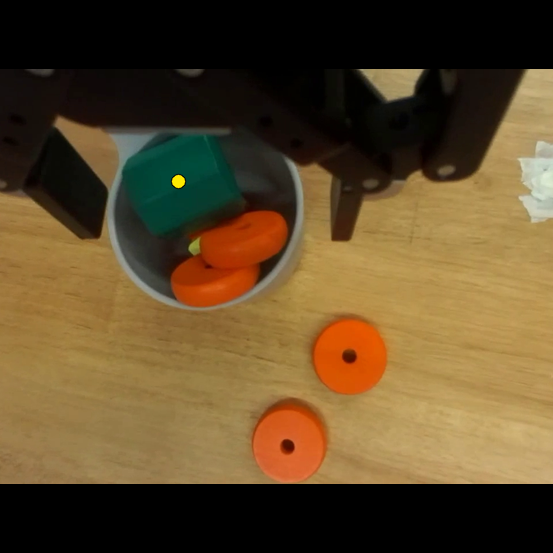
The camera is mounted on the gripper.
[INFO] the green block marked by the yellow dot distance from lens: 179 millimetres.
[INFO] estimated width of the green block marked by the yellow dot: 44 millimetres.
